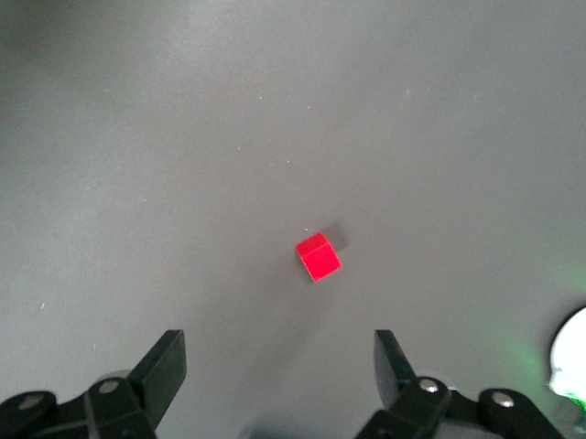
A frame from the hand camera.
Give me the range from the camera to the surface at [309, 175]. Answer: approx. 397 mm
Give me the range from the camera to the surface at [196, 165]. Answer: approx. 369 mm
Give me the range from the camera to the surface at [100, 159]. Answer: approx. 348 mm
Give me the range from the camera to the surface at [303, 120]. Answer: approx. 380 mm
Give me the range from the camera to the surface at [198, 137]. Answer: approx. 362 mm
